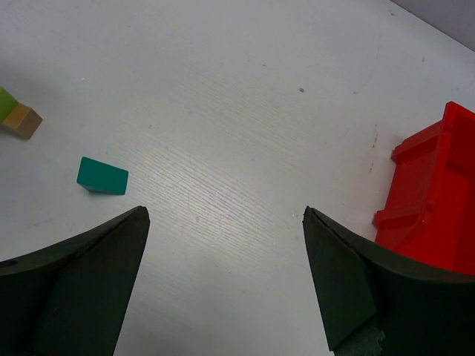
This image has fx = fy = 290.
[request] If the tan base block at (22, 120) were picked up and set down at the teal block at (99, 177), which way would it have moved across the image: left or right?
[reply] right
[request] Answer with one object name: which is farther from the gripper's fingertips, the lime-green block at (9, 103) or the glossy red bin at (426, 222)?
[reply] the lime-green block
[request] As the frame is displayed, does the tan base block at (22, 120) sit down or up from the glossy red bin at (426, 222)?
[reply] up
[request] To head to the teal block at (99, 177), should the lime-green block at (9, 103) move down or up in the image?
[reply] down
